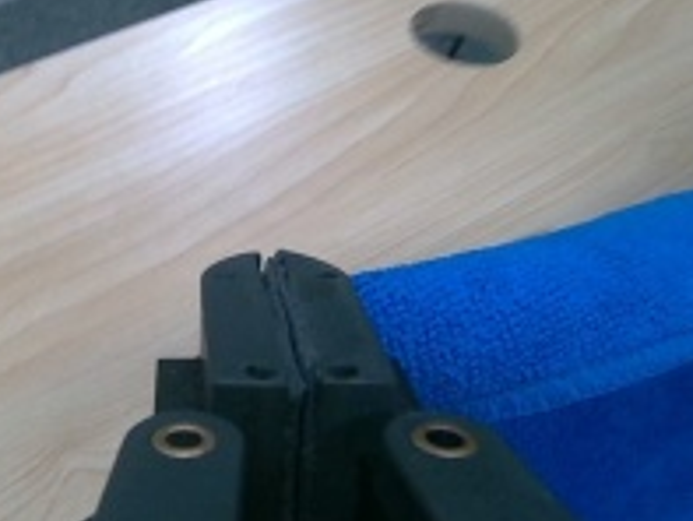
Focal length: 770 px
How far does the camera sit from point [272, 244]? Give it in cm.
I'd estimate 27.3 cm.

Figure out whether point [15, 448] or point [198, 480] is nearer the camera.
Point [198, 480] is nearer the lens.

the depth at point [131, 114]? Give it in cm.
Roughly 30.2 cm from the viewpoint.

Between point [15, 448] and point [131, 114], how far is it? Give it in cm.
14.9 cm

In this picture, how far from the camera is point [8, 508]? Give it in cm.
It's 19.6 cm away.

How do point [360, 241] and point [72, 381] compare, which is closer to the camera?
Point [72, 381] is nearer the lens.

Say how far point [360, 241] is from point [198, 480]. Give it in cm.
My estimate is 21.8 cm.

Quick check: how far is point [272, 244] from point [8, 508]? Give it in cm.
Just about 12.5 cm.

